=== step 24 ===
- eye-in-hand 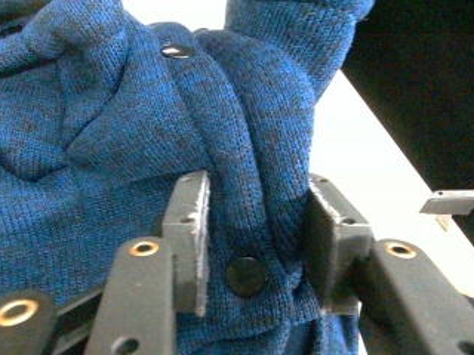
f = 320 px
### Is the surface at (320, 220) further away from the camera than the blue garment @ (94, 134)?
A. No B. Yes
A

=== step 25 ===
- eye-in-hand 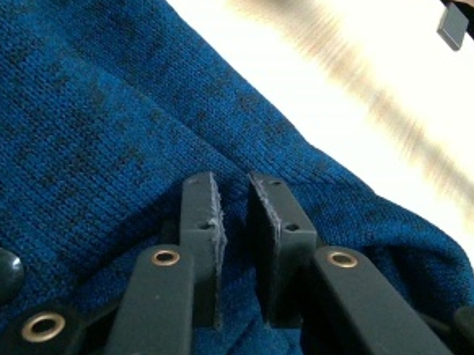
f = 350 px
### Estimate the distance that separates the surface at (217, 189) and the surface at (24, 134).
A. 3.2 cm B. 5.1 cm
B

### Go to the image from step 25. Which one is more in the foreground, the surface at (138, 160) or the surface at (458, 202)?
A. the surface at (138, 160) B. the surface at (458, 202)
A

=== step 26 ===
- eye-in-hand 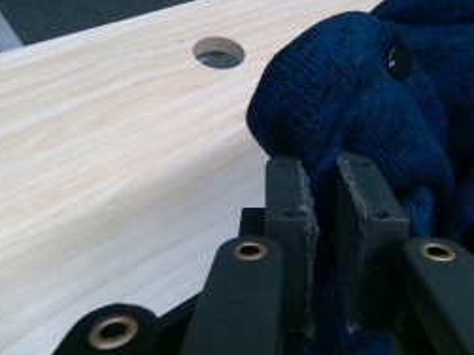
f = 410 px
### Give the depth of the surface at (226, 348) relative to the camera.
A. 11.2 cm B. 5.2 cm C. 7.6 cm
B

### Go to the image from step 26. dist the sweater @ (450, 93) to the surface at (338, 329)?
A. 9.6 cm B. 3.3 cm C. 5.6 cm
A

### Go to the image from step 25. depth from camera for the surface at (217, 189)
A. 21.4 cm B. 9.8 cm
B

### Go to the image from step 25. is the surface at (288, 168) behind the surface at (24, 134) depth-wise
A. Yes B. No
A

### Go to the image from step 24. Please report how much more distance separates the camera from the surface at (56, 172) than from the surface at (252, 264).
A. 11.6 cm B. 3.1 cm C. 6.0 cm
B

